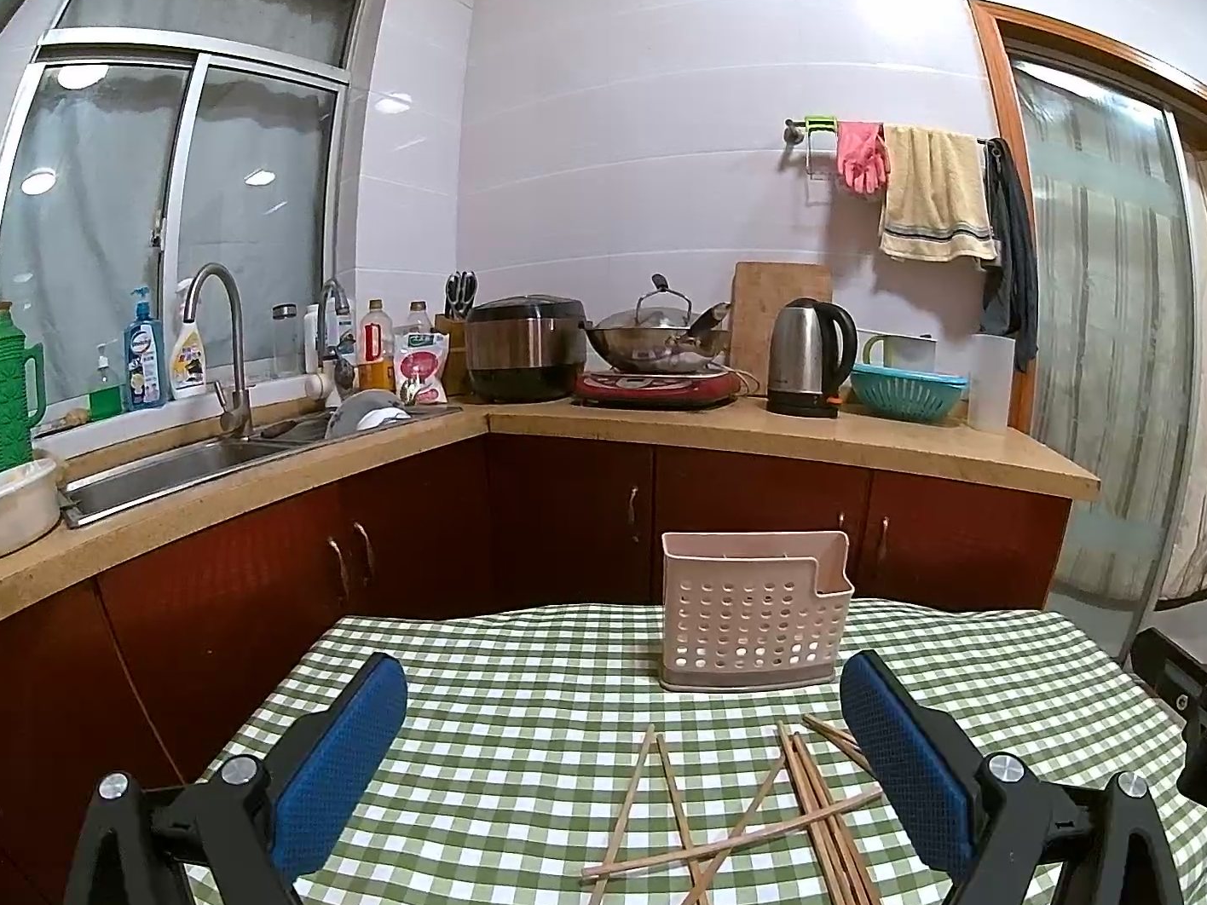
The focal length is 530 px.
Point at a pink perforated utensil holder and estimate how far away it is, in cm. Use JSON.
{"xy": [754, 608], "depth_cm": 46.3}
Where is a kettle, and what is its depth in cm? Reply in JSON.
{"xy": [811, 359], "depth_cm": 93.7}
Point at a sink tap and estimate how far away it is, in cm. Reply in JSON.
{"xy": [233, 416], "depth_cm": 84.4}
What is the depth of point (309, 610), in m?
0.662
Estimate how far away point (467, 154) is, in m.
1.460
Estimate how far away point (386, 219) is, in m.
1.280
